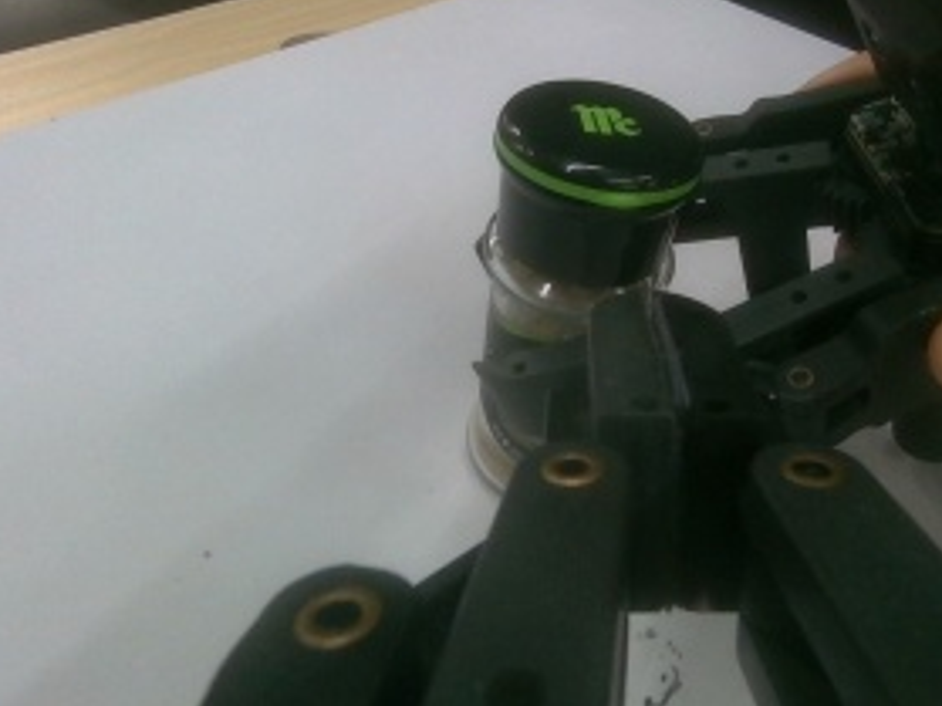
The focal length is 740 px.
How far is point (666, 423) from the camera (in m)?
0.076
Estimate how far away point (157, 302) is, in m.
0.234
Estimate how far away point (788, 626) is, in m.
0.068
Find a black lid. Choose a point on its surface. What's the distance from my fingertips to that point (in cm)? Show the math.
Where the fingertips would meet: at (640, 356), depth ≈ 11.4 cm
Black lid: at (599, 153), depth ≈ 13.5 cm
Forward = object depth - fingertip depth = 13.5 - 11.4 = 2.1 cm
Right of the fingertips ≈ -0.6 cm
Down from the fingertips ≈ -3.6 cm
Distance = √(forward² + right² + down²) = √(2.1² + (-0.6)² + (-3.6)²) = 4.2 cm
